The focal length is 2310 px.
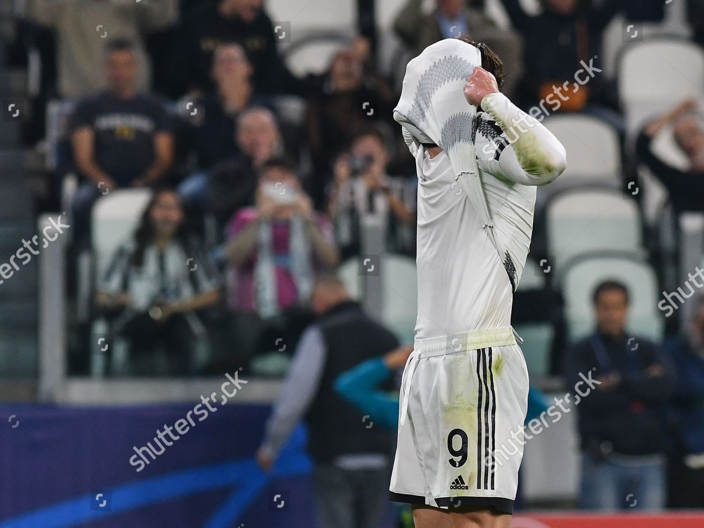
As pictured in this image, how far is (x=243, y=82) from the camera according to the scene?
1551cm

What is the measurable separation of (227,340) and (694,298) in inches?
114

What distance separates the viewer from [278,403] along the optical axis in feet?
40.9

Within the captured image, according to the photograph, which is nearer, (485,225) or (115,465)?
(485,225)

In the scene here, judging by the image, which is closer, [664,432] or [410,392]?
[410,392]

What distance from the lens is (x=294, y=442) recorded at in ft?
41.9

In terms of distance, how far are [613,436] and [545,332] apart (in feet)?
3.20

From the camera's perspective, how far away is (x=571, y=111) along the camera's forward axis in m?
16.6

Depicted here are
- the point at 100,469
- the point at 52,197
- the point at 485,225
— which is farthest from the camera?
the point at 52,197

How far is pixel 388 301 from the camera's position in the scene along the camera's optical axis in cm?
1333

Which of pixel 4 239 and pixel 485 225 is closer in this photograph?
pixel 485 225

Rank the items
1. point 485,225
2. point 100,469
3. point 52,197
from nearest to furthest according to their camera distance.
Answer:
1. point 485,225
2. point 100,469
3. point 52,197

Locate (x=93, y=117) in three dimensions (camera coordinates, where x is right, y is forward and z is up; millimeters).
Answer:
(-1660, 14831, 940)

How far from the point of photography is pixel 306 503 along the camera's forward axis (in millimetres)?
12549

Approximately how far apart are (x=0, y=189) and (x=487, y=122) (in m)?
10.6

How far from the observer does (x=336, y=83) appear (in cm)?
1581

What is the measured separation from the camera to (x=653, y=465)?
1308 cm

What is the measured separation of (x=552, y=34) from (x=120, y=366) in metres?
5.38

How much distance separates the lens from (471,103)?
5.35 m

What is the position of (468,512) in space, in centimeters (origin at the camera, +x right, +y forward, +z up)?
(28, 554, -60)

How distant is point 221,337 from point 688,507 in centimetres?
283

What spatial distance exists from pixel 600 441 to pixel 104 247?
3013 mm

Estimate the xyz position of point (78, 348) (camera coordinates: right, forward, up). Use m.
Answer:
(-1.52, 12.89, -0.47)
